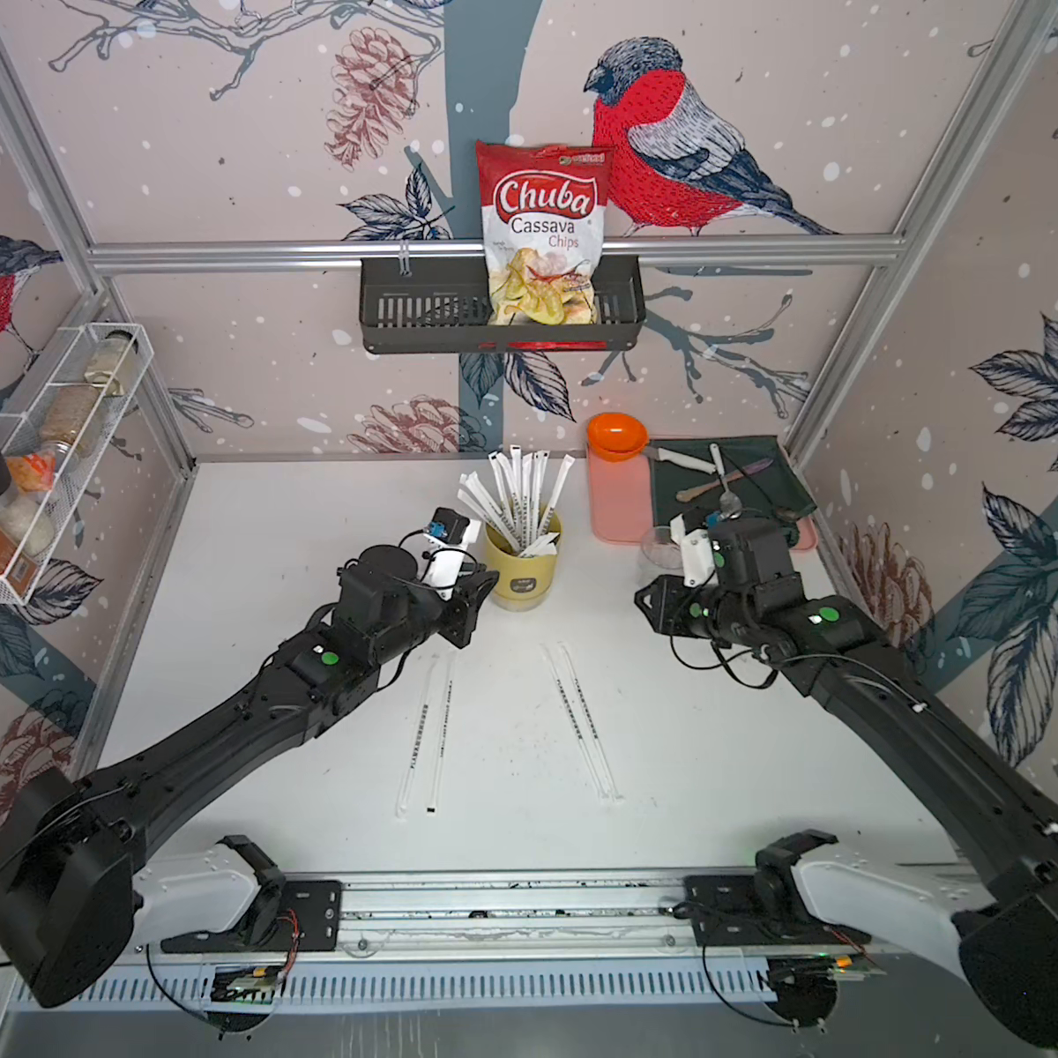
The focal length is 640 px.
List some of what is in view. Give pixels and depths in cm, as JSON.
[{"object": "white handle knife", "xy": [663, 453], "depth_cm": 121.7}, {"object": "metal spoon", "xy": [731, 506], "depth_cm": 114.6}, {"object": "wooden spoon", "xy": [683, 497], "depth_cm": 115.2}, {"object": "orange bowl", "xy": [611, 436], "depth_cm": 121.4}, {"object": "pink tray", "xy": [621, 494], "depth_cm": 116.4}]
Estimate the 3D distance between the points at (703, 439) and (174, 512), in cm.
102.4
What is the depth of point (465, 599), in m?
0.67
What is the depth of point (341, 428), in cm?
123.7
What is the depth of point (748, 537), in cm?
59.1
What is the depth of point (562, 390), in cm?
119.7
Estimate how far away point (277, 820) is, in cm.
84.6
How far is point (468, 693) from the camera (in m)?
0.93
